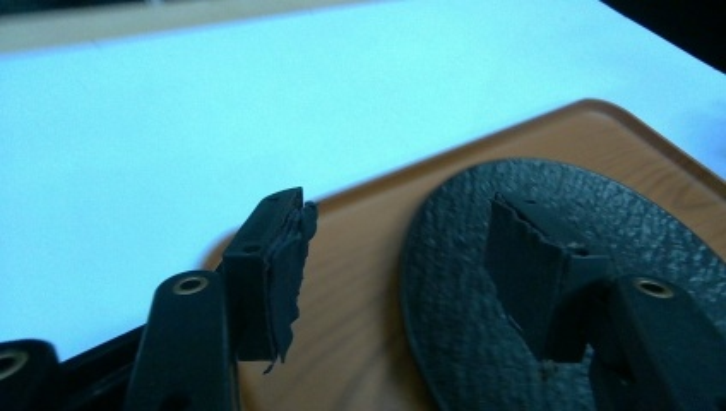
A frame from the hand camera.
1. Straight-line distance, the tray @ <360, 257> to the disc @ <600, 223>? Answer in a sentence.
In the real scene, the tray @ <360, 257> and the disc @ <600, 223> are separated by 162 mm, point to point.
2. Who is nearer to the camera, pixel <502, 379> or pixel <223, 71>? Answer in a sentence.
For pixel <502, 379> versus pixel <223, 71>, closer to the camera is pixel <502, 379>.
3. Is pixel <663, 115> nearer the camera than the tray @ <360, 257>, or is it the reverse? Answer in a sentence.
Between pixel <663, 115> and the tray @ <360, 257>, the one more in the foreground is the tray @ <360, 257>.
